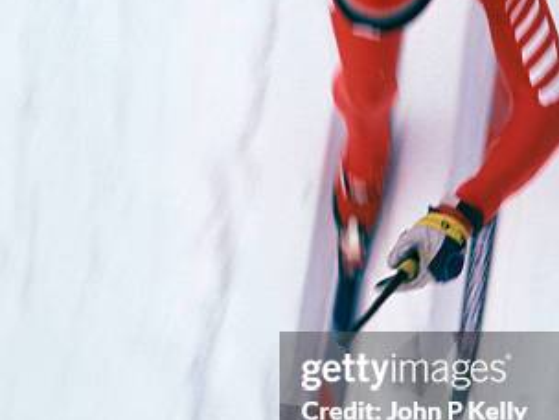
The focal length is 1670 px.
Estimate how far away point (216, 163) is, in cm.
360.8
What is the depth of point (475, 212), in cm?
299.4
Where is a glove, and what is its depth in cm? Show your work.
Location: (436, 244)
Edges: (401, 288), (473, 207)
Span in the image = sqrt((473 - 401)**2 + (288 - 207)**2) = 108 px
Physical span ~ 19.1 cm
Distance = focal length * physical span / span in the image = 1670 * 19.1 / 108 = 295.3 cm
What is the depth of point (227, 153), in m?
3.609
